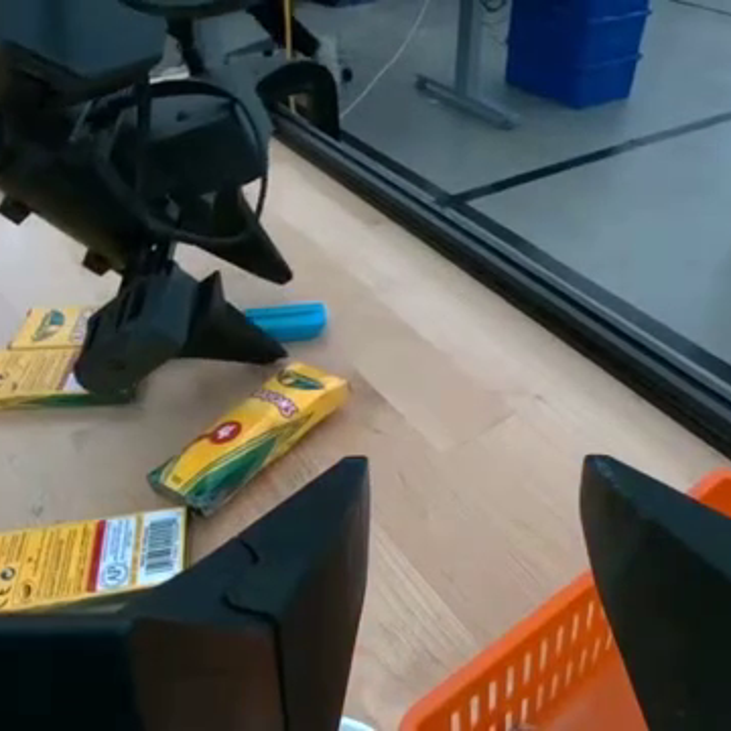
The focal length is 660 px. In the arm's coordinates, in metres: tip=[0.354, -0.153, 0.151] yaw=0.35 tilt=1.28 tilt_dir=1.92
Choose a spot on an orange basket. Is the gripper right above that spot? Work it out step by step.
Orange basket: at (545, 681)
Where the gripper would land: below the picture
Error right in the picture ≈ 0.032 m
Error up in the picture ≈ 0.030 m
Picture right, in the arm's axes = (cos(yaw), sin(yaw)) = (cos(0.35), sin(0.35)) = (0.939, 0.343)
Picture up, in the arm's axes = (-sin(yaw), cos(yaw)) = (-0.343, 0.939)
Move = error right × picture right + error up × picture up = 0.032 × (0.939, 0.343) + 0.030 × (-0.343, 0.939) = (0.020, 0.039) m
New position = tip + move = (0.354, -0.153) + (0.020, 0.039) = (0.374, -0.114) m
Length of the move = √(0.020² + 0.039²) = 0.044 m
Lined up (within 0.02 m)? 0.044 ≥ 0.02, so no
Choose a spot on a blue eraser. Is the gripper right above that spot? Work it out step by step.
Blue eraser: at (293, 323)
Where the gripper would land: below the picture
Error right in the picture ≈ -0.078 m
Error up in the picture ≈ 0.234 m
Picture right, in the arm's axes = (cos(yaw), sin(yaw)) = (cos(0.35), sin(0.35)) = (0.939, 0.343)
Picture up, in the arm's axes = (-sin(yaw), cos(yaw)) = (-0.343, 0.939)
Move = error right × picture right + error up × picture up = -0.078 × (0.939, 0.343) + 0.234 × (-0.343, 0.939) = (-0.154, 0.193) m
New position = tip + move = (0.354, -0.153) + (-0.154, 0.193) = (0.200, 0.040) m
Length of the move = √((-0.154)² + 0.193²) = 0.247 m
Lined up (within 0.02 m)? 0.247 ≥ 0.02, so no
